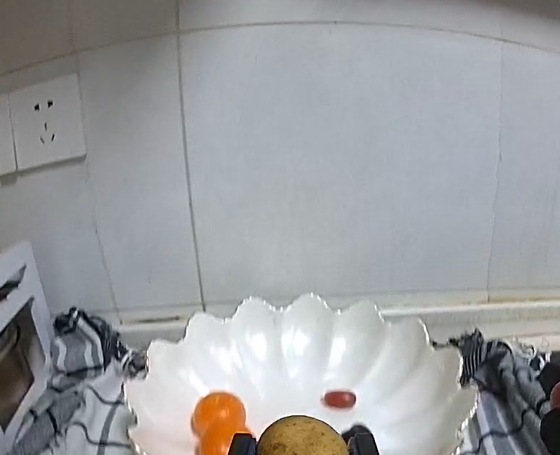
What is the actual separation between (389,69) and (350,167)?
0.112 metres

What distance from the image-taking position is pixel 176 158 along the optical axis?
448 millimetres

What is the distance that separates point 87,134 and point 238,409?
0.317 m

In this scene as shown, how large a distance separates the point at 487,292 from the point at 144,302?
0.411 metres

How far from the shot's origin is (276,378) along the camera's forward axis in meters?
0.427

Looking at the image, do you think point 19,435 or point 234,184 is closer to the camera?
point 19,435

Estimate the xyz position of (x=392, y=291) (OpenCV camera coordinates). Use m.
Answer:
(0.130, 0.071, 0.498)

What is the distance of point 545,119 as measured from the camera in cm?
43.9

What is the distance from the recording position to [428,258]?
0.486 m

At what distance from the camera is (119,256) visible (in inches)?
18.69

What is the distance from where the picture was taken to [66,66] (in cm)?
41.2

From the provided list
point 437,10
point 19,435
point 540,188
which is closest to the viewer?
point 19,435

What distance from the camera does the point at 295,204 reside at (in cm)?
46.5

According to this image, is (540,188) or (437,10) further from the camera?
(540,188)

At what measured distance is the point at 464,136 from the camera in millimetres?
446

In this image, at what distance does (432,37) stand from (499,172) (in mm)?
167

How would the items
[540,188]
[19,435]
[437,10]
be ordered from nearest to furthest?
[19,435] → [437,10] → [540,188]

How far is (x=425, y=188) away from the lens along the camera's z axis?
0.463m

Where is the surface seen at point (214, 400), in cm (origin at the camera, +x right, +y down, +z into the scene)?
(-5.6, 14.3, 35.0)

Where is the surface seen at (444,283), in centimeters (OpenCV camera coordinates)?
(19.4, 6.1, 49.6)

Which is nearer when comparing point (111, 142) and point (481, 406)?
point (481, 406)

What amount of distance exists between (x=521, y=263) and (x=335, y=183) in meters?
0.252

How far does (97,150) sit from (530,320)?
0.549 meters
